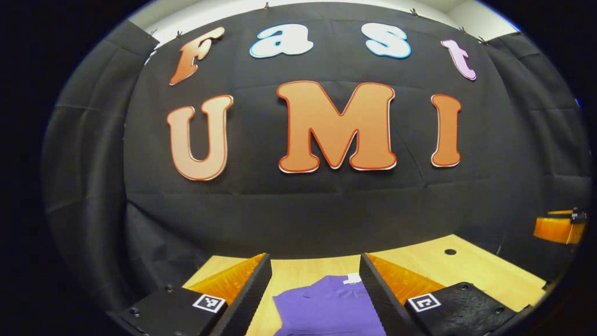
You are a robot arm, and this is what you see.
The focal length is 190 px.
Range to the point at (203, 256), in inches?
about 28.0 in
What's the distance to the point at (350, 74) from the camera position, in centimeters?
about 51.4 cm
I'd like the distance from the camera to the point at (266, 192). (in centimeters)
about 60.7 cm
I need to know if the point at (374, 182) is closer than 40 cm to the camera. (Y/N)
N
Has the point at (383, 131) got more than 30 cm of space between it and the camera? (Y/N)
Y
